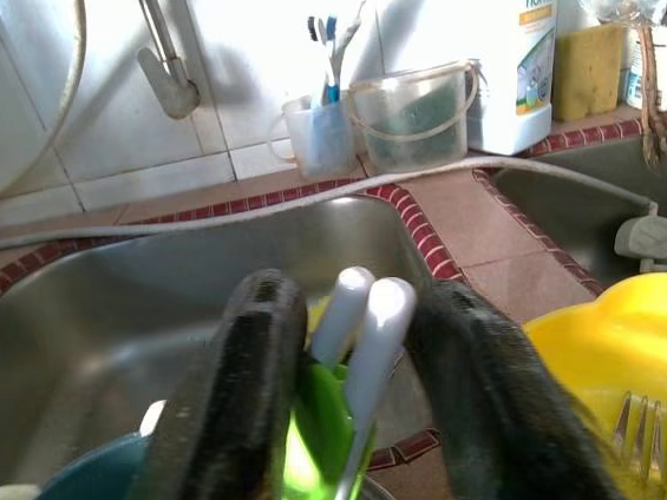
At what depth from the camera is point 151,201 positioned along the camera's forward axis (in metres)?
0.554

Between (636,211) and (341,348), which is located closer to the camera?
(341,348)

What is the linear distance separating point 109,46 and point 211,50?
4.07 inches

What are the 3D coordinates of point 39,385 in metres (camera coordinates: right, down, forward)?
(-0.287, 0.132, 0.452)

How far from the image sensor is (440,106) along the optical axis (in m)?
0.435

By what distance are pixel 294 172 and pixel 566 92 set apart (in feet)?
1.027

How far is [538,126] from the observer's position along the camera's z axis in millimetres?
484

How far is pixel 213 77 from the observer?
510 millimetres

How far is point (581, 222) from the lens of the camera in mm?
533

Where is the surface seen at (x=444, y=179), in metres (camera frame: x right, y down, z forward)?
(0.107, -0.068, 0.463)

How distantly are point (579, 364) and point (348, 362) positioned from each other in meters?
0.142

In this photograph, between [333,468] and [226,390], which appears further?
[333,468]

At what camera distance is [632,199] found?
0.523 m

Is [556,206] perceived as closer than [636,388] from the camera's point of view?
No

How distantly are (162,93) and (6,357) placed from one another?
0.284 metres

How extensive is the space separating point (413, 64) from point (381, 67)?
0.036m

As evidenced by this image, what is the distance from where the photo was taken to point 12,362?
0.429m

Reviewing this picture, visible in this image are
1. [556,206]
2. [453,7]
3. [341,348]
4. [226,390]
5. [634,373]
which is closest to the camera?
[226,390]

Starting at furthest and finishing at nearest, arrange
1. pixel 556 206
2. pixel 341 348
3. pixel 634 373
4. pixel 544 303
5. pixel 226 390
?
pixel 556 206 → pixel 544 303 → pixel 634 373 → pixel 341 348 → pixel 226 390

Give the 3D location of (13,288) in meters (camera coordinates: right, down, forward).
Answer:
(-0.314, 0.038, 0.456)

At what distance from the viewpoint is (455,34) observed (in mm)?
476

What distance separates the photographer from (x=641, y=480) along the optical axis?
6.51 inches

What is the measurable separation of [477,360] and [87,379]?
53.0 centimetres
